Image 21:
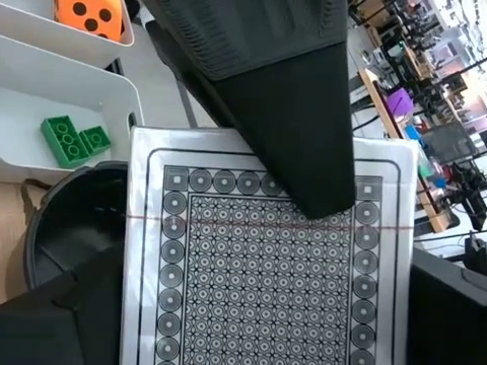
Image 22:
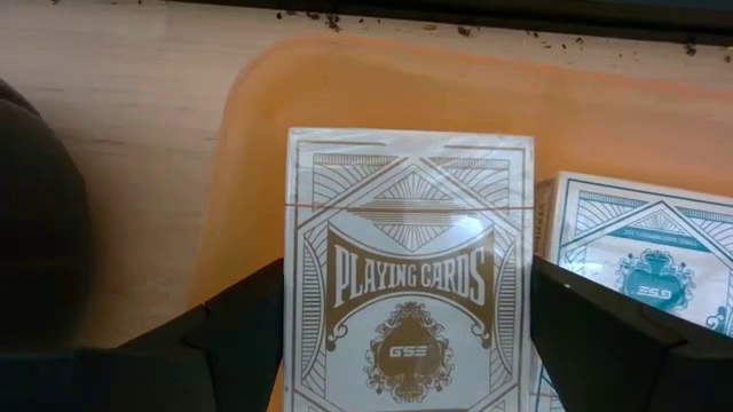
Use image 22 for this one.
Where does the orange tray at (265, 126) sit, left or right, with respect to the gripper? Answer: left
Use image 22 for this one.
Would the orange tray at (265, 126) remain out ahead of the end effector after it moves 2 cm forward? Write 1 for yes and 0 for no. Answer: 1
